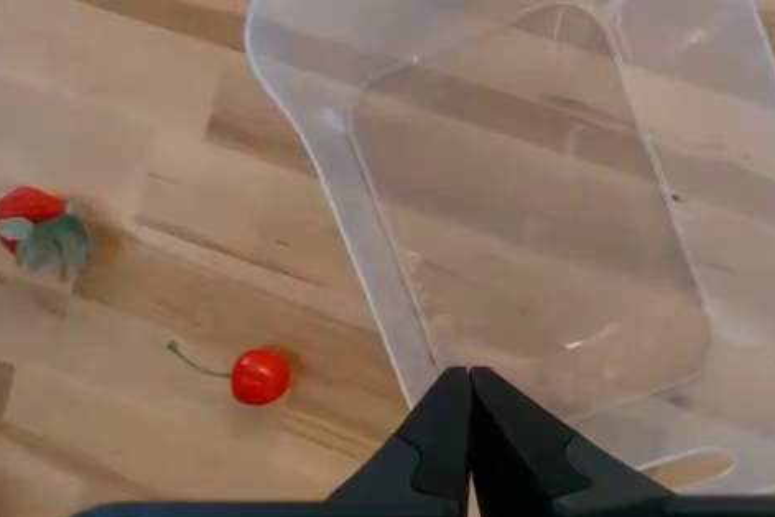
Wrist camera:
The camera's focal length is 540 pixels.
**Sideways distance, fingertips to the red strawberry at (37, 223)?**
left by 18.4 centimetres

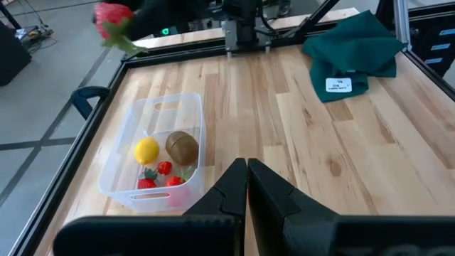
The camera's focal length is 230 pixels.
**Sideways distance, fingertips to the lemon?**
left by 16.2 centimetres

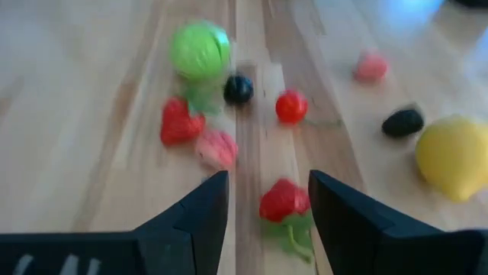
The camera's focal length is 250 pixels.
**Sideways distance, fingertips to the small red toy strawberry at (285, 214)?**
right by 0.9 centimetres

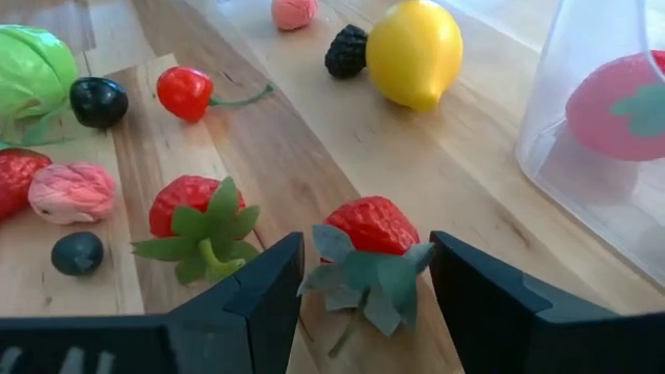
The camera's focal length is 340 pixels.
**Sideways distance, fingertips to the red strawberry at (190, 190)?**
left by 5.7 centimetres

